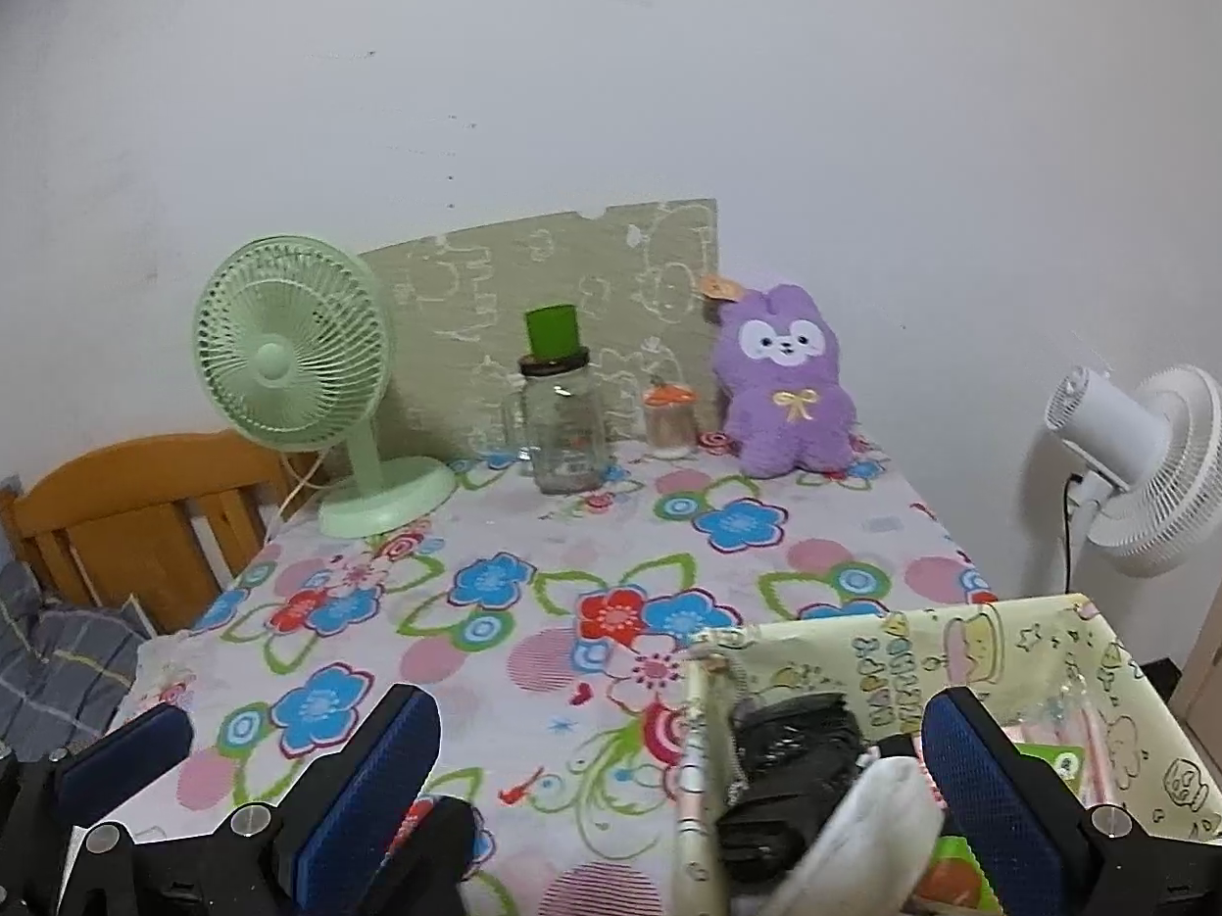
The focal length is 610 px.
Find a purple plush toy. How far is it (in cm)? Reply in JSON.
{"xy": [788, 386], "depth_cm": 58.9}
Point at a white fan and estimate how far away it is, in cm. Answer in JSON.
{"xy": [1146, 469], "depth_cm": 57.1}
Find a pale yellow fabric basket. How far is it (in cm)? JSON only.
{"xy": [979, 646], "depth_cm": 25.0}
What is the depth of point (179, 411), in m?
0.66
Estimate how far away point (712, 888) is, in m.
0.16
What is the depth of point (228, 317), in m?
0.41
